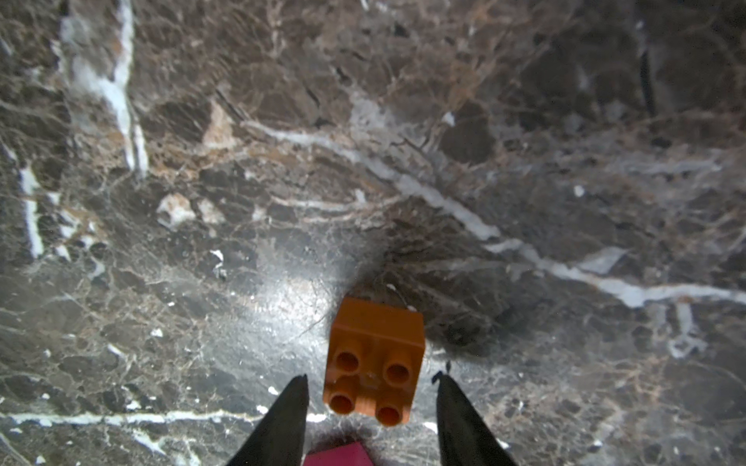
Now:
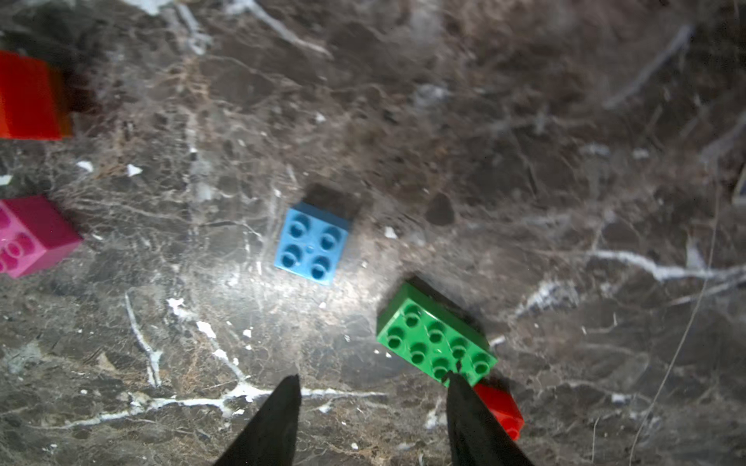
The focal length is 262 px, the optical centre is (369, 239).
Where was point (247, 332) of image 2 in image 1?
out of view
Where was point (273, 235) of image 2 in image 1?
out of view
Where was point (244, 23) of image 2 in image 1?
out of view
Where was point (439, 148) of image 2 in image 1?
out of view
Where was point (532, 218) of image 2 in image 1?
out of view
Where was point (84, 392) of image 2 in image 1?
out of view
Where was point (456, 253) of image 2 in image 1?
out of view
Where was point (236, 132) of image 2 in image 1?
[675, 439]
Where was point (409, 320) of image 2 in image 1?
out of view
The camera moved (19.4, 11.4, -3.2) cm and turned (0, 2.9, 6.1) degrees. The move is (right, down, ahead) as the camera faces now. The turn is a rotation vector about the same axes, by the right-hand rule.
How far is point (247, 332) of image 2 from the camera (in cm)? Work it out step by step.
In image 1: out of view, so can't triangulate
Depth by eye: about 17.7 cm
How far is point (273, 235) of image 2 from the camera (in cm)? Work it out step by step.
In image 1: out of view, so can't triangulate
Depth by eye: about 15.6 cm
